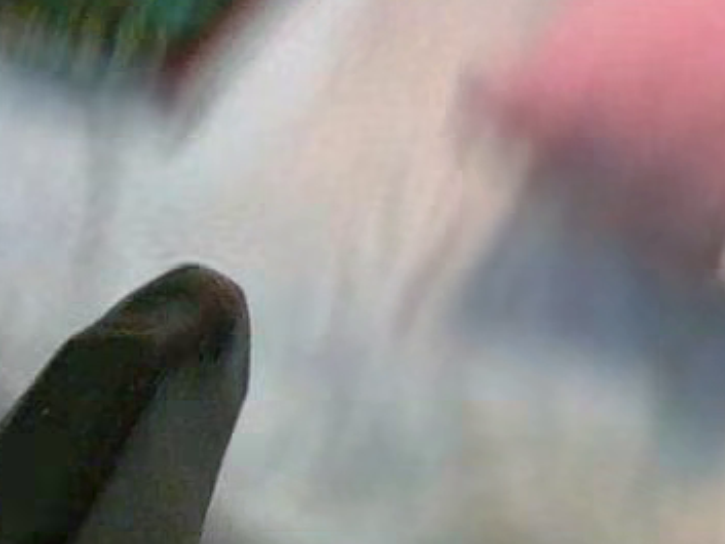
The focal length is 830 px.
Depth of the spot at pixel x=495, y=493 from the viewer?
27.5 centimetres or so.
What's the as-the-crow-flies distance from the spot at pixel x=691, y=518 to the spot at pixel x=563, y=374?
Estimated: 6.0 centimetres.
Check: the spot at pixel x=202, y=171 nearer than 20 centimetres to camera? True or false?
False
